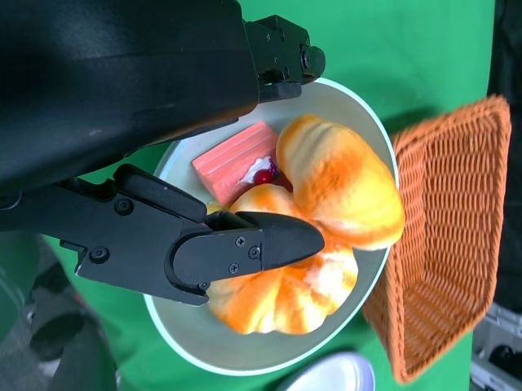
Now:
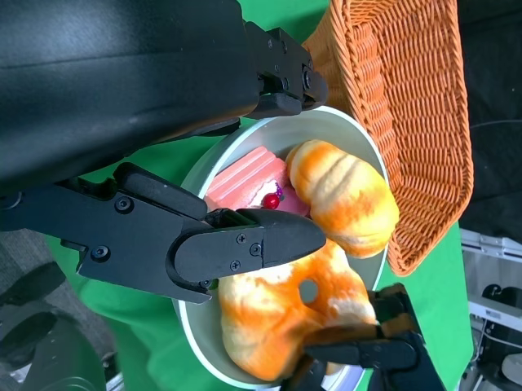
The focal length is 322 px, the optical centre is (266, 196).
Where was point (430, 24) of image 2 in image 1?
[479, 150]
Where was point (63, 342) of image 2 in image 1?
[87, 350]
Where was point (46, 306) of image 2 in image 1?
[76, 304]
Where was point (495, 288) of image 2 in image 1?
[506, 350]
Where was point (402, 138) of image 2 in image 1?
[431, 239]
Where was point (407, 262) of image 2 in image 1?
[410, 370]
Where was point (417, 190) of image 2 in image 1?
[436, 289]
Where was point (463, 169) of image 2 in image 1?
[486, 284]
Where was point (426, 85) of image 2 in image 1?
[464, 201]
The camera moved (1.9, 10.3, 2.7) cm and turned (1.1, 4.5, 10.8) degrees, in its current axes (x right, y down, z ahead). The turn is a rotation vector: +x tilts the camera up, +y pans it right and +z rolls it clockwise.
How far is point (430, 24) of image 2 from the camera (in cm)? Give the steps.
Match in image 1: (479, 150)
Lens distortion: small
Corrected for the turn = (479, 150) rotated by (-1.1, -4.5, -10.8) degrees = (433, 123)
Disparity in y = 123 - 24 = 99 px
Pixels from centre = 123 - 196 = -73 px
Depth = (focal length × move down - pixels from centre × move ahead) / disparity = (322 × 10.3 - (-73) × 2.7) / 99 = (3316.6 - (-197.1)) / 99 = 3513.7 / 99 = 35.5 cm
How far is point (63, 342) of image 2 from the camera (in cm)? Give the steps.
Match in image 1: (87, 350)
Lens distortion: small
Corrected for the turn = (87, 350) rotated by (-1.1, -4.5, -10.8) degrees = (86, 400)
Disparity in y = 400 - 342 = 58 px
Pixels from centre = 400 - 196 = 204 px
Depth = (focal length × move down - pixels from centre × move ahead) / disparity = (322 × 10.3 - 204 × 2.7) / 58 = (3316.6 - 550.8) / 58 = 2765.8 / 58 = 47.7 cm
